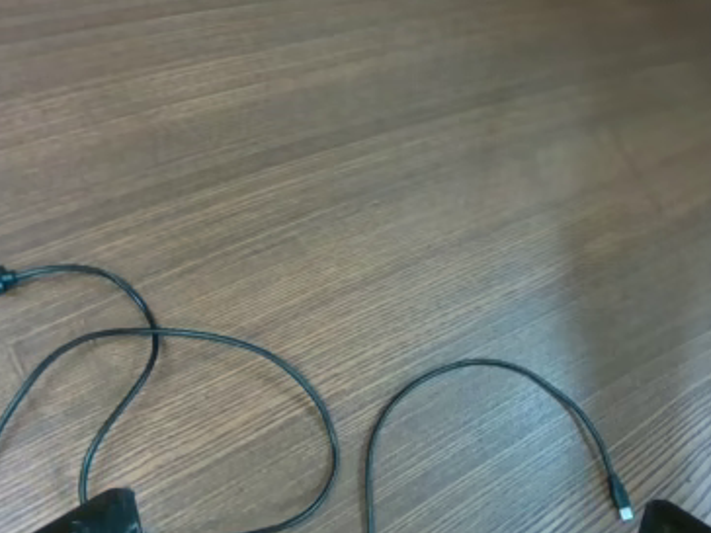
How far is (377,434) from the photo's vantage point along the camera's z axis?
0.37 meters

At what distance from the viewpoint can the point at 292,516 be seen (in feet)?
1.11

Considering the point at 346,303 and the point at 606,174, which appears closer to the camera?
the point at 346,303

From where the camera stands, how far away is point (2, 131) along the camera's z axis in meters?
0.39

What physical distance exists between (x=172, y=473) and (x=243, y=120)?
23.5cm

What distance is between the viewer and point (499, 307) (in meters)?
0.43

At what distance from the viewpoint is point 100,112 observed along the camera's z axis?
0.41 m

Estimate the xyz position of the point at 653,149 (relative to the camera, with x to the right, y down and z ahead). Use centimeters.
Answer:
(26.7, -10.5, 55.5)

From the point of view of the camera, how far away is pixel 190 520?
1.061 feet

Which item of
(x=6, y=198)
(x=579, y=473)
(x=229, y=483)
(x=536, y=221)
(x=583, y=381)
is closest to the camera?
(x=229, y=483)

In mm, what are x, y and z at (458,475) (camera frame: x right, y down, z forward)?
(62, 127, 374)

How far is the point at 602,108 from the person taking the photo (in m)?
0.56

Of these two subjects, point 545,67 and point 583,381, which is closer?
point 583,381

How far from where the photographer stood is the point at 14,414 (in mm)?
324

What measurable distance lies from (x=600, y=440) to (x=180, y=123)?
34.7 centimetres

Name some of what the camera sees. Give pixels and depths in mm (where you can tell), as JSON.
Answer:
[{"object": "small plug", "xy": [624, 512], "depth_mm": 391}, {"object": "loose cable", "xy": [477, 364]}]

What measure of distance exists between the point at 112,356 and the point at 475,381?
0.715 feet

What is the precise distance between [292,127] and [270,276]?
116 millimetres
